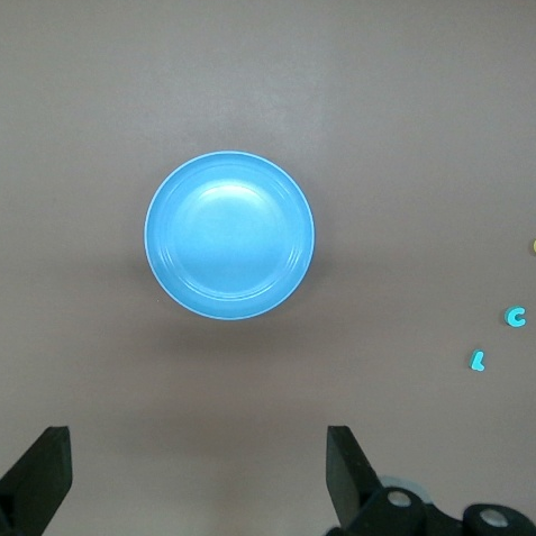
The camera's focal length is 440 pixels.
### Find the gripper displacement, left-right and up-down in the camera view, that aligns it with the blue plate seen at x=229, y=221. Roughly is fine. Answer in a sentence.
For a straight-on approach to the blue plate, shift the end effector 1 inch to the right and 4 inches up.

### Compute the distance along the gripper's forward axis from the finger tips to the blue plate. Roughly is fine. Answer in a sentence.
The fingertips would draw even with the blue plate after a forward move of 14 inches.

